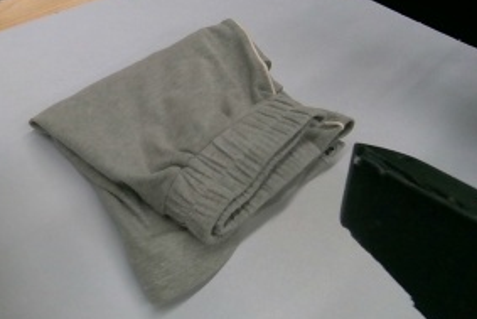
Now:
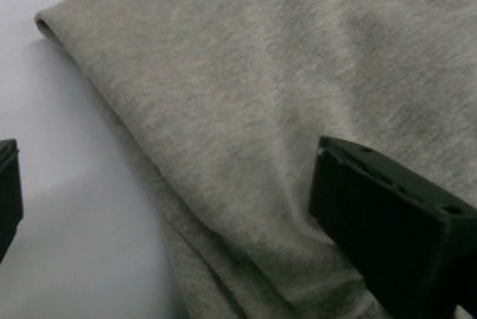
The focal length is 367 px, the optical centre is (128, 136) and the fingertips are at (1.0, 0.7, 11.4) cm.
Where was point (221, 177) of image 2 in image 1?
[113, 161]
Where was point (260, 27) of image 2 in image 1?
[127, 109]
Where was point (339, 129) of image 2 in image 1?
[161, 141]
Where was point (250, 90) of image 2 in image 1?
[124, 133]
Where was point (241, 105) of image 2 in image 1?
[121, 139]
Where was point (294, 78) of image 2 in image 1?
[144, 126]
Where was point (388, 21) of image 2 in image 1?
[175, 98]
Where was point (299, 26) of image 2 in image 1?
[143, 106]
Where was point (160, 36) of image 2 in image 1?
[85, 119]
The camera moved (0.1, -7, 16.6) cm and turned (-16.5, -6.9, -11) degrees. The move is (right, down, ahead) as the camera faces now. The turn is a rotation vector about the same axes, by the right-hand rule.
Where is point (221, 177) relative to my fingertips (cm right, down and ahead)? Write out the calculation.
Match in image 1: (113, 161)
Lens distortion: small
Without the rotation = (113, 161) rotated by (16.5, 6.9, 11) degrees = (163, 55)
Disparity in y = 55 - 177 = -122 px
Pixels from centre = 55 - 136 = -81 px
Depth = (focal length * move down - pixels from centre * move ahead) / disparity = (367 * (-7) - (-81) * 16.6) / (-122) = (-2569 - (-1344.6)) / (-122) = -1224.4 / (-122) = 10.0 cm
Right of the camera = (x - centre x) * depth / focal length = (221 - 128) * 10.0 / 367 = 2.5 cm
Down from the camera = (y - centre y) * depth / focal length = (177 - 136) * 10.0 / 367 = 1.1 cm
Offset = (right, down, depth) - fingertips = (2.5, 1.1, 10.0) - (1.0, 0.7, 11.4) = (1.5, 0.4, -1.4) cm
Would the fingertips close on that exact spot? yes
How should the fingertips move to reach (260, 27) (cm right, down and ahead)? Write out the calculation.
Match in image 1: (127, 109)
Lens distortion: small
Without the rotation = (127, 109) rotated by (16.5, 6.9, 11) degrees = (189, 2)
Disparity in x = 189 - 260 = -71 px
Pixels from centre = 189 - 128 = 61 px
Depth = (focal length * move right - pixels from centre * move ahead) / disparity = (367 * 0.1 - 61 * 16.6) / (-71) = (36.7 - 1012.6) / (-71) = -975.9 / (-71) = 13.7 cm
Right of the camera = (x - centre x) * depth / focal length = (260 - 128) * 13.7 / 367 = 4.9 cm
Down from the camera = (y - centre y) * depth / focal length = (27 - 136) * 13.7 / 367 = -4.1 cm
Offset = (right, down, depth) - fingertips = (4.9, -4.1, 13.7) - (1.0, 0.7, 11.4) = (3.9, -4.8, 2.3) cm
Would the fingertips close on that exact spot? no
